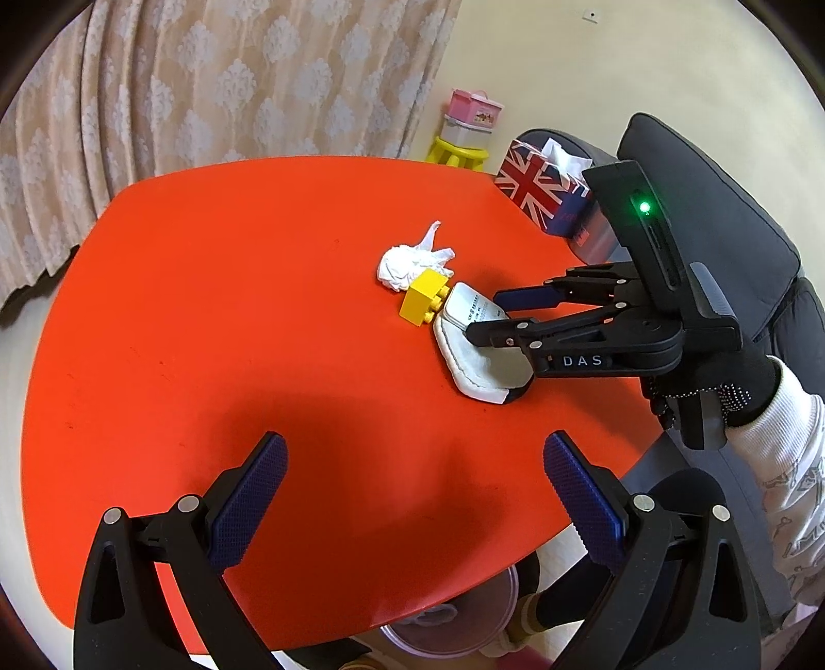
Of the yellow toy brick at <425, 296> and the Union Jack tissue box at <557, 201>, the smaller one in real life is the yellow toy brick.
To place the Union Jack tissue box at <557, 201> at the yellow toy brick at <425, 296>, the robot would have to move it horizontally to the left in the image.
Against the Union Jack tissue box at <557, 201>, in depth from the camera, the yellow toy brick at <425, 296> is closer.
In this photo, the way the Union Jack tissue box at <557, 201> must go, left or right, to reach the white tissue at <402, 264> is left.
